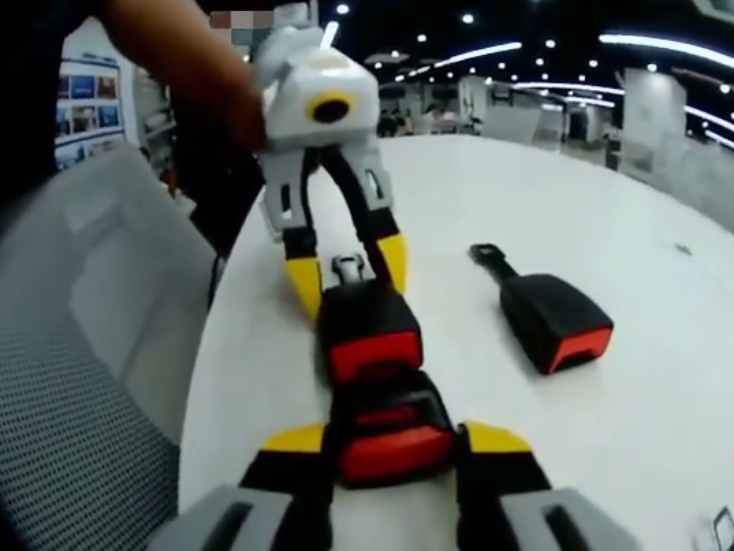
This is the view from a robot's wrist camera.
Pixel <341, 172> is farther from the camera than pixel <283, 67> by 74 mm.
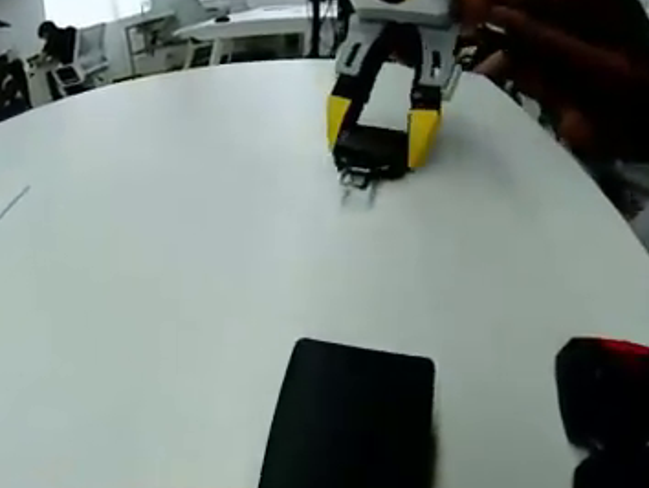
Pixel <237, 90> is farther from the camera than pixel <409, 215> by 238 mm.
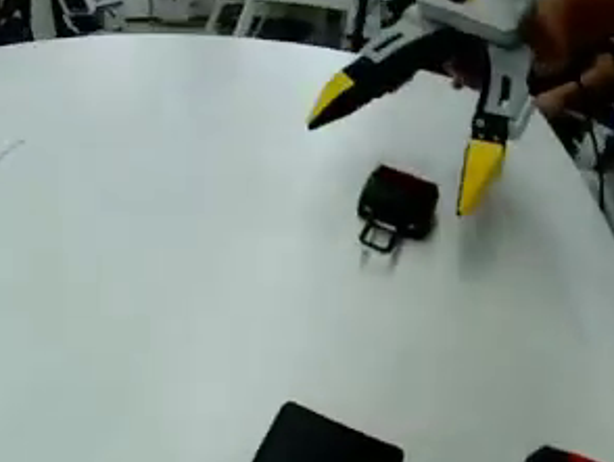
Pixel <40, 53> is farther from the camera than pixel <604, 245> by 344 mm.
